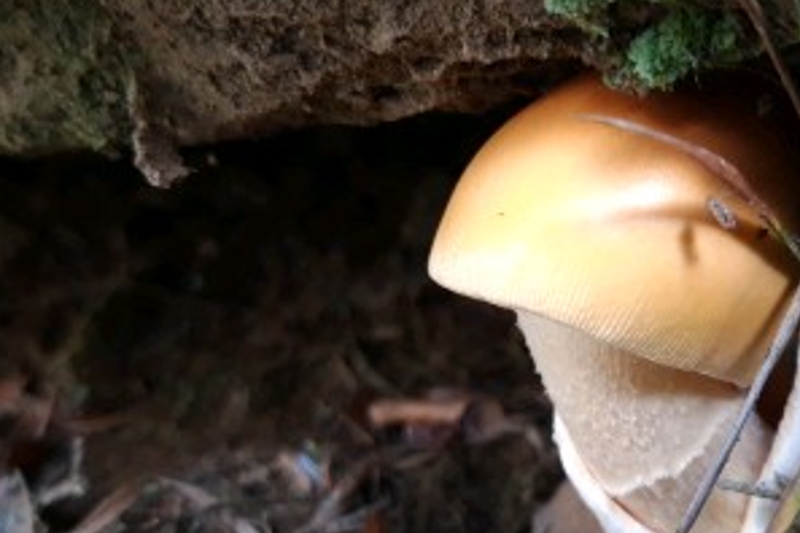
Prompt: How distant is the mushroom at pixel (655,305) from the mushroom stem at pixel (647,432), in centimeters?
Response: 4.3 cm

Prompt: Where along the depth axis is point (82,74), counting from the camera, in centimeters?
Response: 29.7 cm

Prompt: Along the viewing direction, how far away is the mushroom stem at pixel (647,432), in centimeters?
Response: 30.8 cm

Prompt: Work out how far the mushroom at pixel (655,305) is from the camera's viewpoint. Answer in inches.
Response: 10.6 in

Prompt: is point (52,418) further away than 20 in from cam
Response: No

